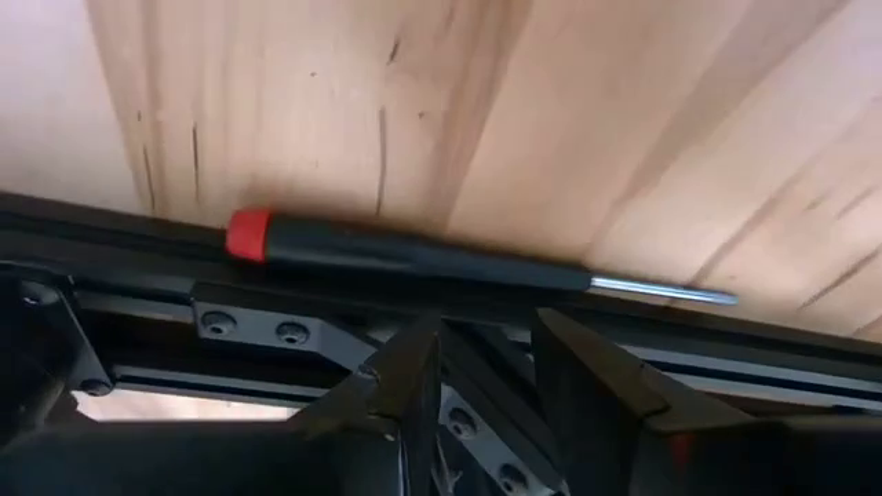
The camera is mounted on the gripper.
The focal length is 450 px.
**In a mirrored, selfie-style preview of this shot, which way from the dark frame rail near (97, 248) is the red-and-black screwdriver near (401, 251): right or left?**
Left.

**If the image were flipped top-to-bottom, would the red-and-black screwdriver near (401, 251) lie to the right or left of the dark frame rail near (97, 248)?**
Right.

